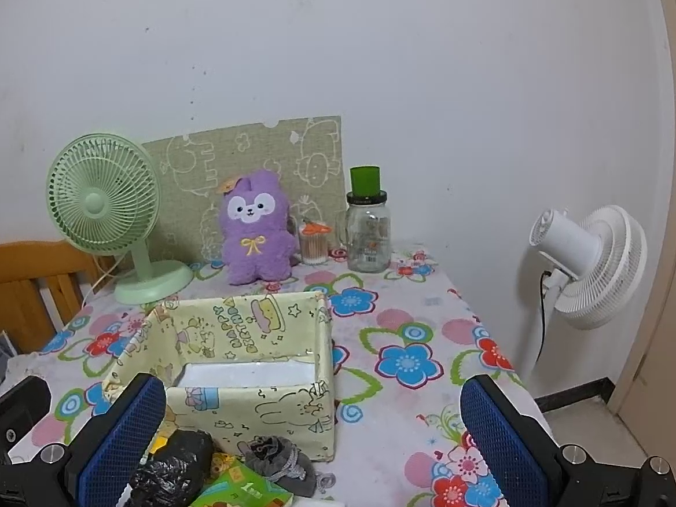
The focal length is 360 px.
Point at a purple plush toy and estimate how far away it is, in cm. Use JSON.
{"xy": [256, 229], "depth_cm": 63.1}
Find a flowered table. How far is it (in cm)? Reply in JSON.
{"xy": [407, 365], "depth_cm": 40.1}
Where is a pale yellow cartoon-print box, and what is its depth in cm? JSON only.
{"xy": [252, 400], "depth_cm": 25.1}
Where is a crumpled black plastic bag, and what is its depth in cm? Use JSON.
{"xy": [167, 484], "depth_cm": 20.9}
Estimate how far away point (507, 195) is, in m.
0.725
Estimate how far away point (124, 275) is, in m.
0.691
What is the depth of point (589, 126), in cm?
64.3
